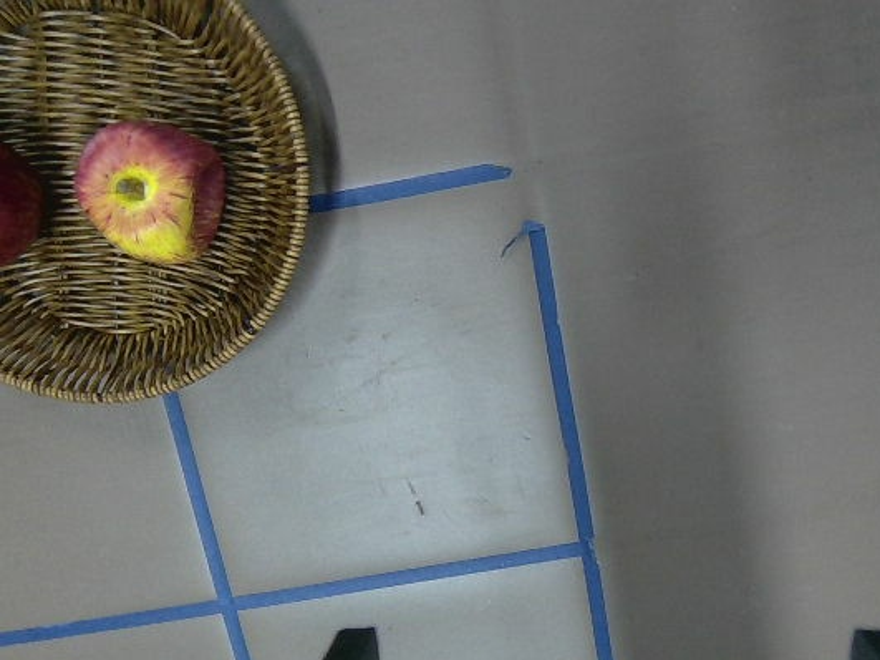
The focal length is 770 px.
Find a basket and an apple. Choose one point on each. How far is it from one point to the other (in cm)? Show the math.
Basket: pixel (101, 327), depth ≈ 44.2 cm
Apple: pixel (149, 181), depth ≈ 37.7 cm
Gap across the image ≈ 9.0 cm
Depth gap = 44.2 - 37.7 = 6.5 cm
Distance = √(gap across the image² + depth gap²) = √(9.0² + 6.5²) = 11.1 cm
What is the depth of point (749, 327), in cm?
45.2
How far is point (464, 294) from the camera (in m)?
0.447
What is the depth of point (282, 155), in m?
0.410
